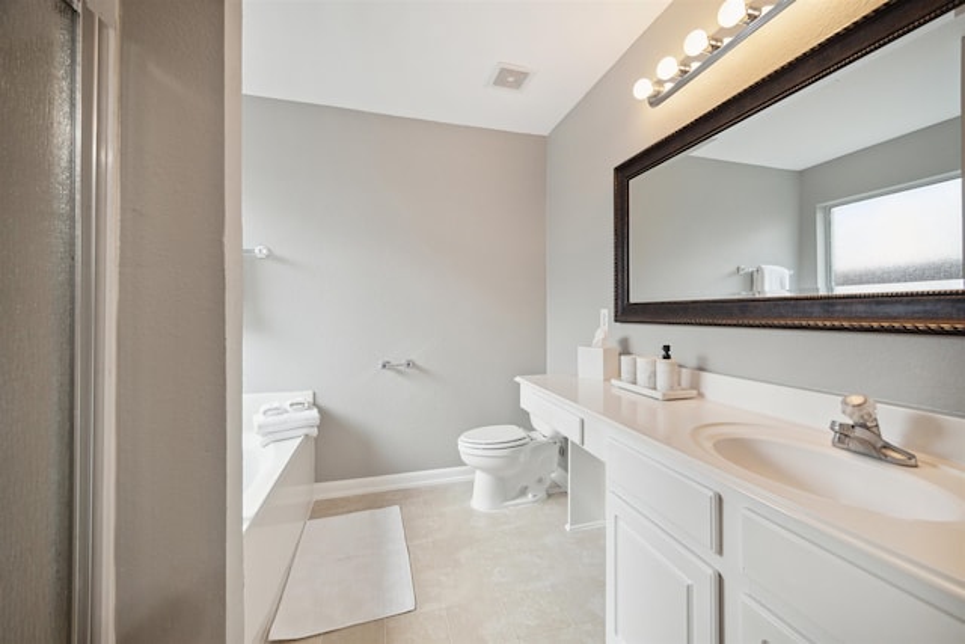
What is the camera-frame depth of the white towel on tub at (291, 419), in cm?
197.9
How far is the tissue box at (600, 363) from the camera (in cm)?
184.0
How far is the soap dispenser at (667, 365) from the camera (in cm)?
139.6
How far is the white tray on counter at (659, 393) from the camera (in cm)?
137.1
